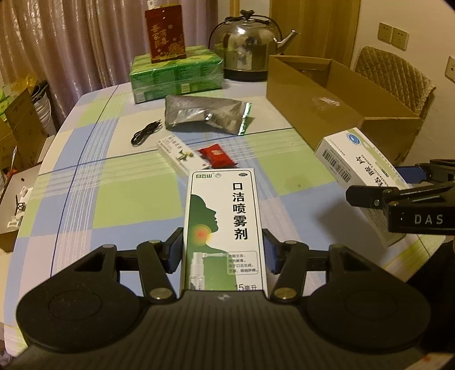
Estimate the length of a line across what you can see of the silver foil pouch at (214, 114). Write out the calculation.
Actual size ≈ 17.5 cm
Endpoints: (165, 111), (246, 117)
Size in the image = √((246 − 165)² + (117 − 111)²) = 81 px
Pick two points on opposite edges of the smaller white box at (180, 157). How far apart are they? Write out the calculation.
Actual size ≈ 4.3 cm
Endpoints: (172, 166), (189, 148)
Size in the image = √((189 − 172)² + (166 − 148)²) = 25 px
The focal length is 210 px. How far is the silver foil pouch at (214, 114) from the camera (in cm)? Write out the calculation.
Depth = focal length × actual size / size in the image = 210 × 17.5 / 81 = 45.4 cm
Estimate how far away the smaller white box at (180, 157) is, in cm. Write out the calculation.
Depth = focal length × actual size / size in the image = 210 × 4.3 / 25 = 36.1 cm
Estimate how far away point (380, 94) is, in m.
0.364
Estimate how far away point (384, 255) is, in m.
0.234
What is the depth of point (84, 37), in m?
0.945
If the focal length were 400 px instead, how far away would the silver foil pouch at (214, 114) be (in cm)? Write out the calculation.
Depth = focal length × actual size / size in the image = 400 × 17.5 / 81 = 86.4 cm
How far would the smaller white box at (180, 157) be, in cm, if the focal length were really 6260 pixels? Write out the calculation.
Depth = focal length × actual size / size in the image = 6260 × 4.3 / 25 = 1076.7 cm
